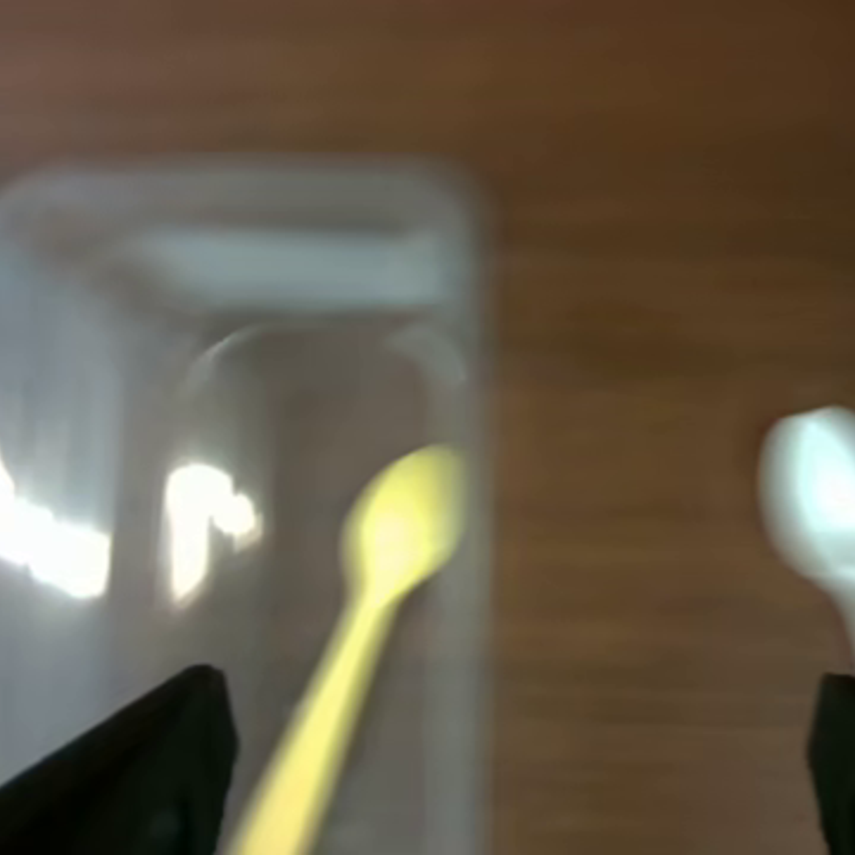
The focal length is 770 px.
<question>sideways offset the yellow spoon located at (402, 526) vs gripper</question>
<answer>4.3 cm to the left.</answer>
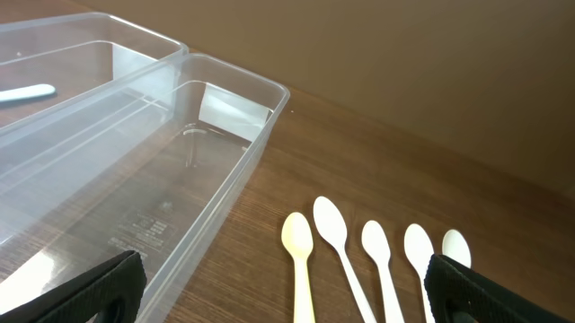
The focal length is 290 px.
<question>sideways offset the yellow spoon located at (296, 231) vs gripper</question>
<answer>1.1 cm to the right.</answer>
